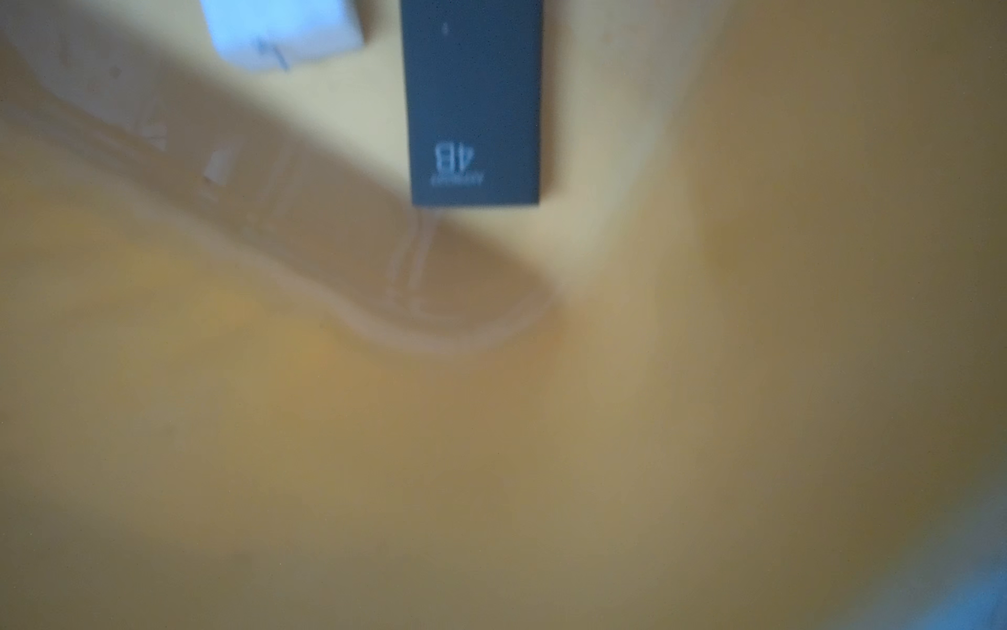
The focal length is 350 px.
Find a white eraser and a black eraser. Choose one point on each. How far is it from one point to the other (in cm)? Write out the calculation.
White eraser: at (264, 33), depth: about 6.1 cm
Black eraser: at (470, 42), depth: about 6.1 cm
Gap in the image plane: about 3.6 cm
Depth gap = 6.1 - 6.1 = 0.0 cm
Total distance = sqrt(gap in the image plane^2 + depth gap^2) = sqrt(3.6^2 + 0.0^2) = 3.6 cm
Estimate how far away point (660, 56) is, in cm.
6.8
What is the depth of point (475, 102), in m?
0.063
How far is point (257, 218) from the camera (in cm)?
7.7
